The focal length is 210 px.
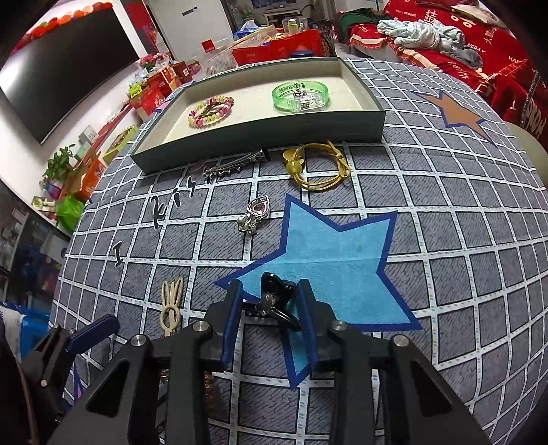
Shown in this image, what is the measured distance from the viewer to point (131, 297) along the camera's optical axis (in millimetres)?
156

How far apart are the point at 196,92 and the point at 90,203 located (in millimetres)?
276

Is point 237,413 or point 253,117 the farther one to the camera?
point 253,117

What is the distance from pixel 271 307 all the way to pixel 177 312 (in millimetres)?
74

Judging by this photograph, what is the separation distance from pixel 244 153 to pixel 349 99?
0.544 feet

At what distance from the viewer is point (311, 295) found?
10.2 centimetres

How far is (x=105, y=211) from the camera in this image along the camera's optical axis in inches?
9.08

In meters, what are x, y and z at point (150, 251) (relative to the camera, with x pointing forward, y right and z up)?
(0.174, -0.109, -0.016)

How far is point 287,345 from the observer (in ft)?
0.379

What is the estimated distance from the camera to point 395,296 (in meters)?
0.112

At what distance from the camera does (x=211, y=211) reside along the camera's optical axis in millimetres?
178

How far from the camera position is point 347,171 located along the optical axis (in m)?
0.165

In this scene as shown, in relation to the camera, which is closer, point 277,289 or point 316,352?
point 316,352

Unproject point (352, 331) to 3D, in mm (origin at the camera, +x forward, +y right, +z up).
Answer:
(74, 34, -40)

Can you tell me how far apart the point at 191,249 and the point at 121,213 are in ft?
0.446

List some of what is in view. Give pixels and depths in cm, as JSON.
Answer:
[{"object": "blue star", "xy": [343, 260], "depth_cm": 13.3}, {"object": "black clip", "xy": [276, 294], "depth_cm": 11.8}]

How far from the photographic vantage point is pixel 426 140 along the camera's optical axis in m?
0.166
